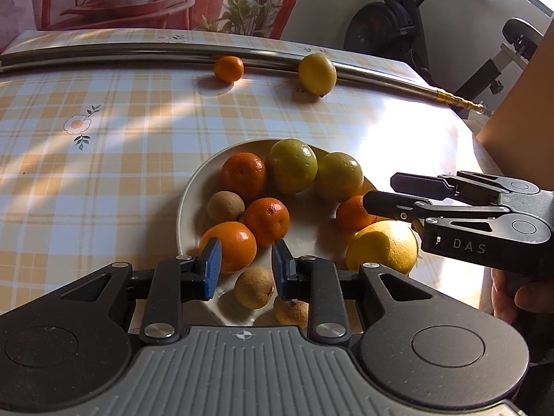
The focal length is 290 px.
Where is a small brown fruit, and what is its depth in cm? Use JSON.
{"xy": [225, 207], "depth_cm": 21.3}
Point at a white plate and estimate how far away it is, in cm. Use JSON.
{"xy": [313, 233], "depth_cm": 24.1}
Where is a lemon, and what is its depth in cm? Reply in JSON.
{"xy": [315, 71], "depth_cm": 37.0}
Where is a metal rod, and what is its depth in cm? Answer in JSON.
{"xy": [74, 55], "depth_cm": 31.9}
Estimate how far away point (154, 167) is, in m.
0.26
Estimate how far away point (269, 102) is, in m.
0.36
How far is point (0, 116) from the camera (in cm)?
24.5
